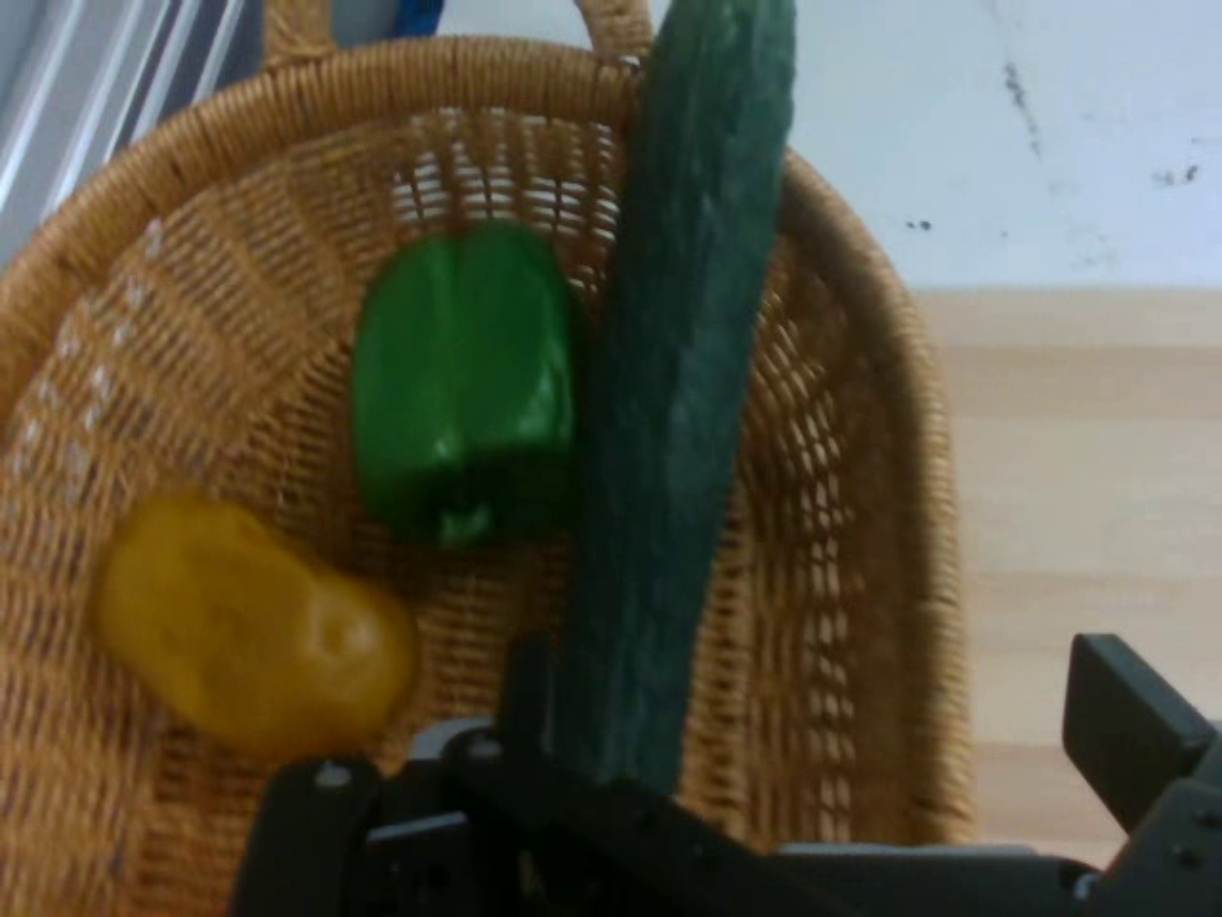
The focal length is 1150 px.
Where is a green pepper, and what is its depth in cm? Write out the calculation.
Pixel: (466, 384)
Edge pixels: (459, 236), (468, 544)
Apparent size = √((468 − 459)² + (544 − 236)²) = 308 px
Physical size ≈ 8.3 cm
Depth = focal length × physical size / apparent size = 1150 × 8.3 / 308 = 31.0 cm
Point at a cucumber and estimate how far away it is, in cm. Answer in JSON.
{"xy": [680, 384], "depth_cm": 26.0}
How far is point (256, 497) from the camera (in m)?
0.35
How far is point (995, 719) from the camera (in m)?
0.31
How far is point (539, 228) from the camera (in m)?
0.35
